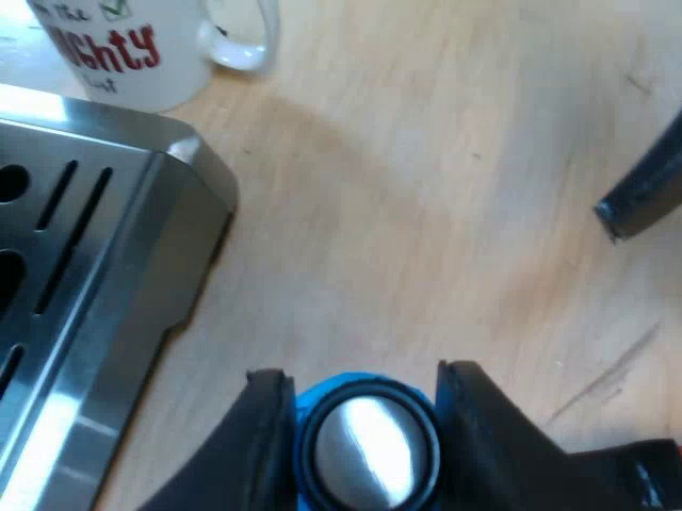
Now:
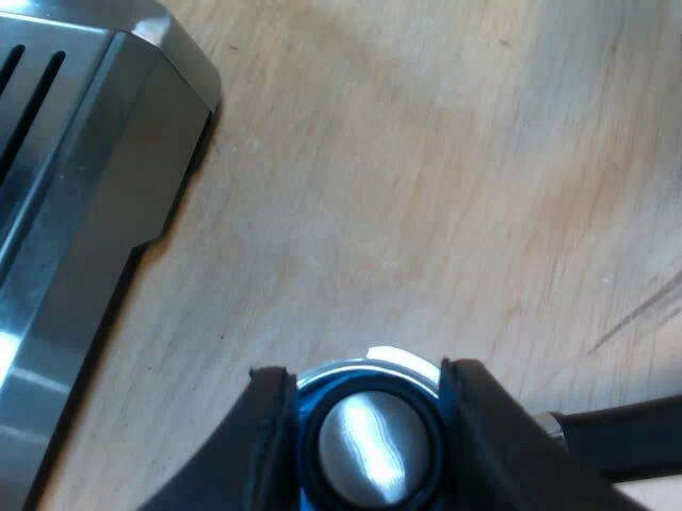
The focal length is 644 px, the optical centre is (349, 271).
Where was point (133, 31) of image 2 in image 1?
[169, 151]
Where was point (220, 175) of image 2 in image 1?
[234, 262]
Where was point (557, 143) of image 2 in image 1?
[520, 242]
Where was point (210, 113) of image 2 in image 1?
[229, 214]
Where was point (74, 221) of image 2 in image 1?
[119, 312]
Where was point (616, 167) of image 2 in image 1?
[569, 265]
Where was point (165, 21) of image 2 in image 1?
[194, 142]
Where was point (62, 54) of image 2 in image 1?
[110, 170]
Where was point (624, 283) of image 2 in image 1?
[575, 365]
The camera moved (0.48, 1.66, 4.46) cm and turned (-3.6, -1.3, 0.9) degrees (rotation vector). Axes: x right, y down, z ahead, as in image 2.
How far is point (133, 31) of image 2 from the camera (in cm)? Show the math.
In image 1: (169, 151)
Lens distortion: small
Corrected for the turn = (169, 151) rotated by (3.6, 1.3, -0.9) degrees = (180, 112)
Disparity in y = 112 - 31 = 81 px
Pixels from centre = 112 - 271 = -159 px
Depth = (focal length * move down - pixels from centre * move ahead) / disparity = (644 * 1.66 - (-159) * 4.46) / 81 = (1069.04 - (-709.14)) / 81 = 1778.18 / 81 = 22.0 cm
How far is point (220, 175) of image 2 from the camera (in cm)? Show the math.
In image 1: (234, 262)
Lens distortion: small
Corrected for the turn = (234, 262) rotated by (3.6, 1.3, -0.9) degrees = (248, 223)
Disparity in y = 223 - 175 = 48 px
Pixels from centre = 223 - 271 = -48 px
Depth = (focal length * move down - pixels from centre * move ahead) / disparity = (644 * 1.66 - (-48) * 4.46) / 48 = (1069.04 - (-214.08)) / 48 = 1283.12 / 48 = 26.7 cm
